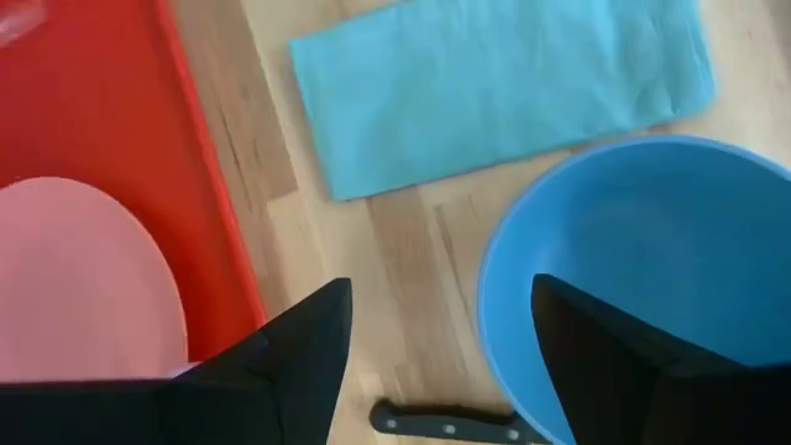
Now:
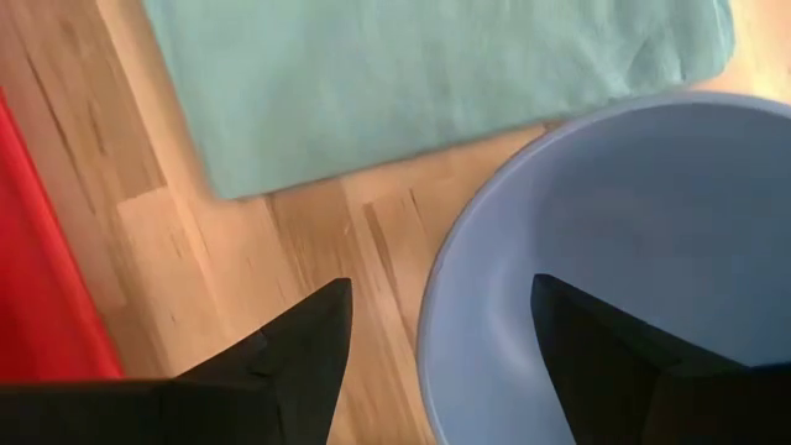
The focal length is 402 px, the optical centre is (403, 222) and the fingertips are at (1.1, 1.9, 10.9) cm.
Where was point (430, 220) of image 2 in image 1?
[483, 219]
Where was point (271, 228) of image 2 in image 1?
[368, 222]
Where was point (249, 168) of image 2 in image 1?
[354, 179]
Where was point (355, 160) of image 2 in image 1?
[429, 174]
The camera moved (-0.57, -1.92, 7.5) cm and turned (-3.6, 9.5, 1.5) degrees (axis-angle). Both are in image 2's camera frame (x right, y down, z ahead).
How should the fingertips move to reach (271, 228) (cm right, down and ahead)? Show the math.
Match in image 1: (368, 222)
Lens distortion: small
Without the rotation = (368, 222) rotated by (3.6, -9.5, -1.5) degrees = (299, 198)
Parallax in y = 198 − 228 = -30 px
Pixels from centre = 198 − 222 = -24 px
Depth = (focal length × move down − pixels from centre × move ahead) ÷ parallax = (402 × (-1.92) − (-24) × 7.5) ÷ (-30) = (-771.84 − (-180)) ÷ (-30) = -591.84 ÷ (-30) = 19.7 cm
Right of the camera = (x − centre x) × depth ÷ focal length = (271 − 403) × 19.7 ÷ 402 = -6.5 cm
Down from the camera = (y − centre y) × depth ÷ focal length = (228 − 222) × 19.7 ÷ 402 = 0.3 cm
Offset = (right, down, depth) − fingertips = (-6.5, 0.3, 19.7) − (1.1, 1.9, 10.9) = (-7.6, -1.6, 8.8) cm
Would closing now pinch that exact spot? no
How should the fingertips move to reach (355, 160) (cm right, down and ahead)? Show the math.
Match in image 1: (429, 174)
Lens distortion: small
Without the rotation = (429, 174) rotated by (3.6, -9.5, -1.5) degrees = (360, 148)
Parallax in y = 148 − 160 = -12 px
Pixels from centre = 148 − 222 = -74 px
Depth = (focal length × move down − pixels from centre × move ahead) ÷ parallax = (402 × (-1.92) − (-74) × 7.5) ÷ (-12) = (-771.84 − (-555)) ÷ (-12) = -216.84 ÷ (-12) = 18.1 cm
Right of the camera = (x − centre x) × depth ÷ focal length = (355 − 403) × 18.1 ÷ 402 = -2.2 cm
Down from the camera = (y − centre y) × depth ÷ focal length = (160 − 222) × 18.1 ÷ 402 = -2.8 cm
Offset = (right, down, depth) − fingertips = (-2.2, -2.8, 18.1) − (1.1, 1.9, 10.9) = (-3.3, -4.7, 7.2) cm
Would closing now pinch that exact spot? no
